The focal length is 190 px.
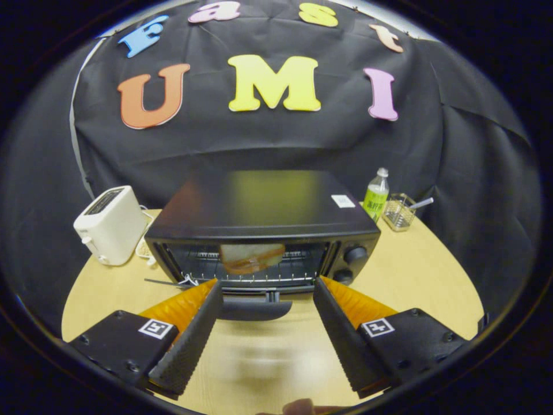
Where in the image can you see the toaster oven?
(264, 204)

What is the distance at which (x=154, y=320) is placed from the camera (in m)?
0.063

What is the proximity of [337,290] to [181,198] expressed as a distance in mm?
303

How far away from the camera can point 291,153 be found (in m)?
0.683

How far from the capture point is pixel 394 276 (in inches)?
13.57

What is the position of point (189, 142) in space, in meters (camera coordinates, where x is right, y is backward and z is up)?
(-0.323, -0.597, 0.282)

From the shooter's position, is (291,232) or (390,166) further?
(390,166)

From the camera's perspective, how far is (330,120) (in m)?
0.627

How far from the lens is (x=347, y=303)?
10.1 cm

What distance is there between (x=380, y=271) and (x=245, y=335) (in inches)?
13.08

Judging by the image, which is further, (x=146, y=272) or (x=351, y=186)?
(x=351, y=186)

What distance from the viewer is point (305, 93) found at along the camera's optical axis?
561 mm

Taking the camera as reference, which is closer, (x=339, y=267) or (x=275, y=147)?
(x=339, y=267)

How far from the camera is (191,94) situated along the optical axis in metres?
0.501

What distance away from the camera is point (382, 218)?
1.852 ft

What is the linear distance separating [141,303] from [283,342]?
11.41 inches

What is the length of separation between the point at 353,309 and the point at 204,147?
0.699 meters

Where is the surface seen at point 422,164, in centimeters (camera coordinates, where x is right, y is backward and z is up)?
(83.5, -77.6, 28.1)
